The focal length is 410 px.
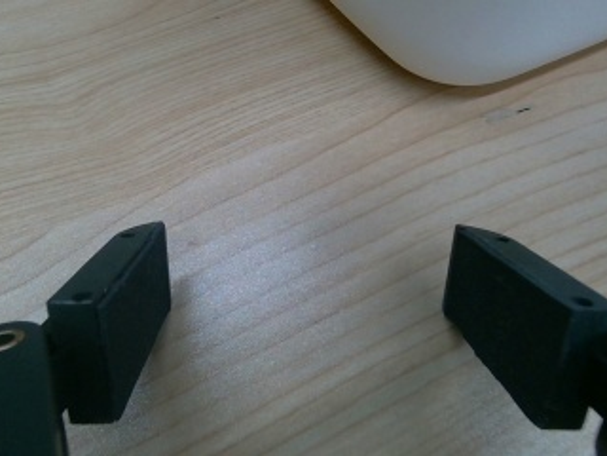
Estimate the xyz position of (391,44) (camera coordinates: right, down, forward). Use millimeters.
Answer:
(29, -61, 140)

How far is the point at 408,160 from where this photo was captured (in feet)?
0.434

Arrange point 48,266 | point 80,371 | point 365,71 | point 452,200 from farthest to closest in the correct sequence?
point 365,71 > point 452,200 > point 48,266 > point 80,371

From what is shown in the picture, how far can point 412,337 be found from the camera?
4.17 inches

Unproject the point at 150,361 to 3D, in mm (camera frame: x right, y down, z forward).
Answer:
(-37, 33, 98)

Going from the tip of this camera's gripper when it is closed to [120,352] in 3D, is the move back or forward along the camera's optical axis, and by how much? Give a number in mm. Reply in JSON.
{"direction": "back", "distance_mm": 49}

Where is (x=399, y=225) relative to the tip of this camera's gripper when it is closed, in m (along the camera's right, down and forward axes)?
(0.028, -0.008, 0.007)

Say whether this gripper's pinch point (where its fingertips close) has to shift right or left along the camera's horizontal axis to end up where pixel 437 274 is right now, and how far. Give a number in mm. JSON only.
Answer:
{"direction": "right", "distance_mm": 36}

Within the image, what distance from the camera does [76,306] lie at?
58mm

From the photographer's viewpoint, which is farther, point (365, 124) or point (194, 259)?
point (365, 124)

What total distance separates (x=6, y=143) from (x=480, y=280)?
0.141 meters

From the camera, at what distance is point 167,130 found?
131 mm

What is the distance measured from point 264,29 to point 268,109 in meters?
0.041

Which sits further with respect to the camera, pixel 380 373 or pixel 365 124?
pixel 365 124

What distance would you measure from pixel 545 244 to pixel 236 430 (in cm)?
9.7

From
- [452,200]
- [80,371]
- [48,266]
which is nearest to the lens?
[80,371]

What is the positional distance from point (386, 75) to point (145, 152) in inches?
3.47

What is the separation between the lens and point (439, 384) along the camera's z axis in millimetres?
101

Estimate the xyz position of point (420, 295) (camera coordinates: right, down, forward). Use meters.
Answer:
(0.030, 0.018, 0.111)

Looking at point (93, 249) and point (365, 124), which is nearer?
point (93, 249)

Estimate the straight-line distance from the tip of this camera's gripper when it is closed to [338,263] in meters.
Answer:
0.010

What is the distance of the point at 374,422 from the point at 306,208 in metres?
0.059

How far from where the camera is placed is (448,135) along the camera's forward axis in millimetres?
138

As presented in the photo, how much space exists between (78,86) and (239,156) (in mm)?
65

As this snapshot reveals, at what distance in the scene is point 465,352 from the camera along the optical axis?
0.105m

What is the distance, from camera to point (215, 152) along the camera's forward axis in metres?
0.128

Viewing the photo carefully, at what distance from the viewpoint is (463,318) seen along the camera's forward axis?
9.2 centimetres
